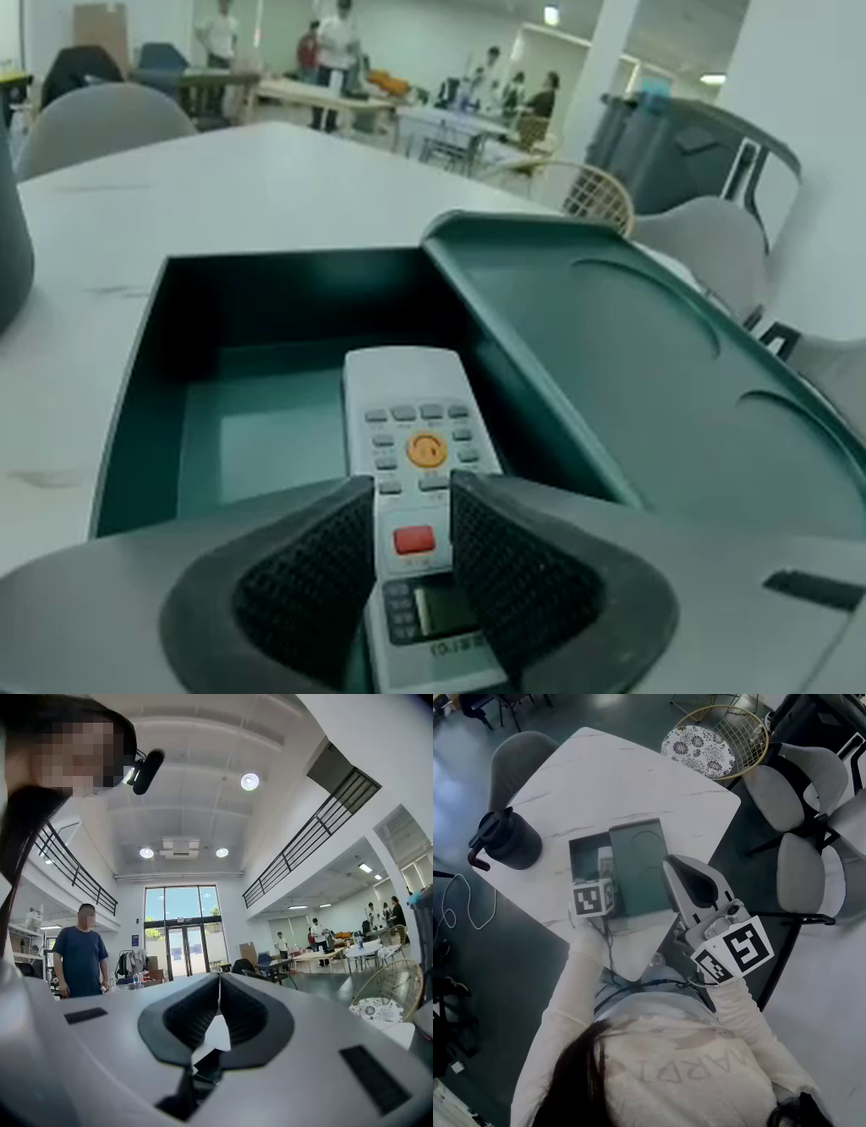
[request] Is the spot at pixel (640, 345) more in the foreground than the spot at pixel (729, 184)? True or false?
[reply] True
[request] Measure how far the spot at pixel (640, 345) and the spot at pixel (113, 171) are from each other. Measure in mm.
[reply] 482 mm
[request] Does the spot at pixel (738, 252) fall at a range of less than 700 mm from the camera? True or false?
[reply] False
